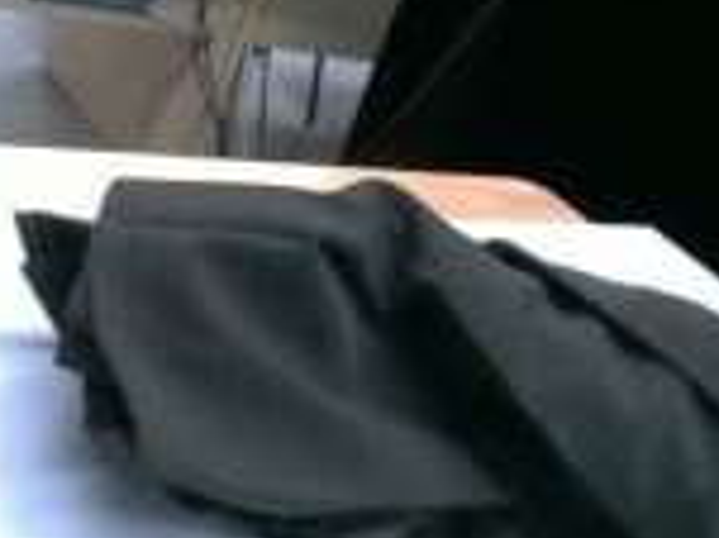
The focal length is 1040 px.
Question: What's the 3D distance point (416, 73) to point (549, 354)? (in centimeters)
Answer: About 140.2 centimeters, straight-line.

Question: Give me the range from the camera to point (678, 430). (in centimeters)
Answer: Looks like 33.3 centimeters.

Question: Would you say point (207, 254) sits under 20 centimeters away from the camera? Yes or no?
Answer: No

